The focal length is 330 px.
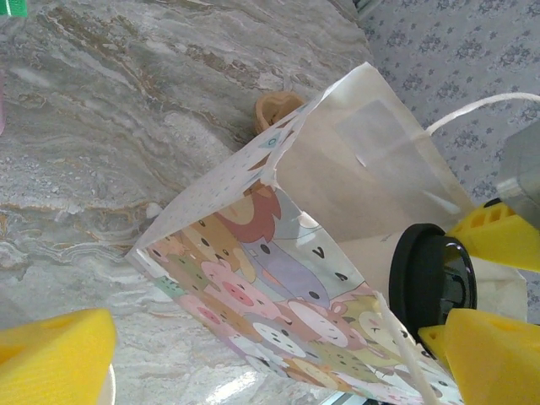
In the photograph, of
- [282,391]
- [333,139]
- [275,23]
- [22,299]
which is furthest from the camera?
[275,23]

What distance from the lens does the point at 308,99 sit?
0.582 metres

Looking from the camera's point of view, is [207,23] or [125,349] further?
[207,23]

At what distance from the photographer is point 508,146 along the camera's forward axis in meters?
0.143

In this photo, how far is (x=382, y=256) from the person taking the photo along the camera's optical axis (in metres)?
0.216

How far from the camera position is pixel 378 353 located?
19.8 centimetres

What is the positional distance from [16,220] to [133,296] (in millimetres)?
125

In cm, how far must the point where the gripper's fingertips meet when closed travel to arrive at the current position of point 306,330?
14.6

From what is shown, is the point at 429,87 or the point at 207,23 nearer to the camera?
the point at 207,23

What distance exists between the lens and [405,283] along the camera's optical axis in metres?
0.196

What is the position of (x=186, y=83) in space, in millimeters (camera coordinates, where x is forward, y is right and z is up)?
(440, -116, 160)

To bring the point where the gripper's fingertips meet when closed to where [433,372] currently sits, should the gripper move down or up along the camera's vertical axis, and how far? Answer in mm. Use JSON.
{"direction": "down", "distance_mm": 61}

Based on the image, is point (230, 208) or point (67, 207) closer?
point (230, 208)

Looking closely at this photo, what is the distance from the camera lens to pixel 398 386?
22.1cm

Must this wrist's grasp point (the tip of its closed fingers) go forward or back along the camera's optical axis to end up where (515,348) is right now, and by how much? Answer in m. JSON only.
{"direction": "back", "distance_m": 0.026}

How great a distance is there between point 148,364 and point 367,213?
25.8cm

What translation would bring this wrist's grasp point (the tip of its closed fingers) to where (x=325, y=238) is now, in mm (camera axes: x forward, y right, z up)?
(51, 21, 20)

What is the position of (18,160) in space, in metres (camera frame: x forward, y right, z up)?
(0.306, -0.239, 0.039)

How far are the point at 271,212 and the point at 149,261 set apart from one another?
19.7 cm

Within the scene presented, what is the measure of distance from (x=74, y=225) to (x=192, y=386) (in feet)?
0.669

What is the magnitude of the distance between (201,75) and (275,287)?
0.357 m

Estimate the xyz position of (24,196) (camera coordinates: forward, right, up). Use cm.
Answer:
(30.1, -23.0, 0.6)

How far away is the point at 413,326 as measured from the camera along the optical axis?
195 millimetres

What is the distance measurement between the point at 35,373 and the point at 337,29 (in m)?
0.778

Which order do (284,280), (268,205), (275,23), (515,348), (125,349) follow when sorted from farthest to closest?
(275,23)
(125,349)
(284,280)
(268,205)
(515,348)

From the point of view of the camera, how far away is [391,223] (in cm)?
28.4

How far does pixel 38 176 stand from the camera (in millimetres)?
312
